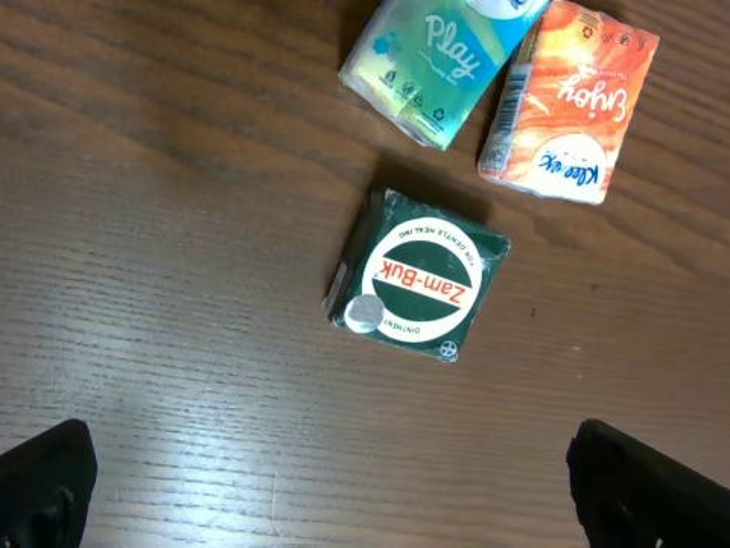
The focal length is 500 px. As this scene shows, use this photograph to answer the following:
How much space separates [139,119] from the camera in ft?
0.616

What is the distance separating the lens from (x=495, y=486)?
0.286 meters

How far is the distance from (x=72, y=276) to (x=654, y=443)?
1.111 ft

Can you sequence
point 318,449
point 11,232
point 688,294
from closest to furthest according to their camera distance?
point 11,232, point 318,449, point 688,294

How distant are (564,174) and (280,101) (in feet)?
0.407

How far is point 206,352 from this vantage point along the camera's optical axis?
21.8cm

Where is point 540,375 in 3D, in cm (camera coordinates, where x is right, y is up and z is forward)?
(9.5, -5.5, 27.7)

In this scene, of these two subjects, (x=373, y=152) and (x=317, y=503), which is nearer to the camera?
(x=373, y=152)

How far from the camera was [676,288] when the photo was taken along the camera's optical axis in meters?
0.292

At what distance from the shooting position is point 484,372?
26.5 cm

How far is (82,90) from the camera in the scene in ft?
0.588

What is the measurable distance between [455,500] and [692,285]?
0.599 ft

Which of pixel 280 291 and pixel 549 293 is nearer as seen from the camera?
pixel 280 291

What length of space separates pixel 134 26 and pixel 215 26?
0.099 ft

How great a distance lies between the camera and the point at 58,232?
18.8 centimetres

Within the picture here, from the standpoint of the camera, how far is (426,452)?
0.875 ft

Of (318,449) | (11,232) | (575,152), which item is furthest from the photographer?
(318,449)

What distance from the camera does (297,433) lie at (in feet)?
0.790

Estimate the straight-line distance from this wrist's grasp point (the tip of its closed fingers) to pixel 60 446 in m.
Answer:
0.047

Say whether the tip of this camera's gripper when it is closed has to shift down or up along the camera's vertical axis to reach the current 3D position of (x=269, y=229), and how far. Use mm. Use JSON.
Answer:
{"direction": "up", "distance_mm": 54}

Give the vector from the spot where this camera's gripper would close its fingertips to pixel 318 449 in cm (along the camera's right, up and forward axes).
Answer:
(-1.5, -5.4, 15.2)

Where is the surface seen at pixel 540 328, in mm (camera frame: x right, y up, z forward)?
(93, -29, 270)

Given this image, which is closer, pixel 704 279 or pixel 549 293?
pixel 549 293

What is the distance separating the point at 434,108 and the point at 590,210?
11.8cm

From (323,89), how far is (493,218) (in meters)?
0.102

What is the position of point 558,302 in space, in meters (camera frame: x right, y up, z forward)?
(0.102, -0.015, 0.269)

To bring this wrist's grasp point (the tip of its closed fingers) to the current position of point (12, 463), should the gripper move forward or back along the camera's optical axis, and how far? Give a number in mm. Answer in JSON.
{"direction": "back", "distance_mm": 23}
